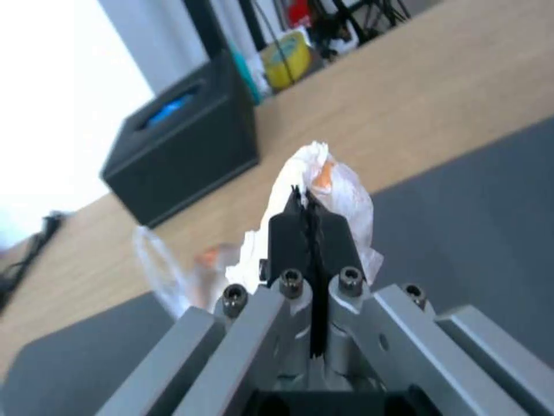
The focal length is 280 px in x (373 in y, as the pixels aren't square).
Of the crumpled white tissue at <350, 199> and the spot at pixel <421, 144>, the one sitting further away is the spot at pixel <421, 144>.
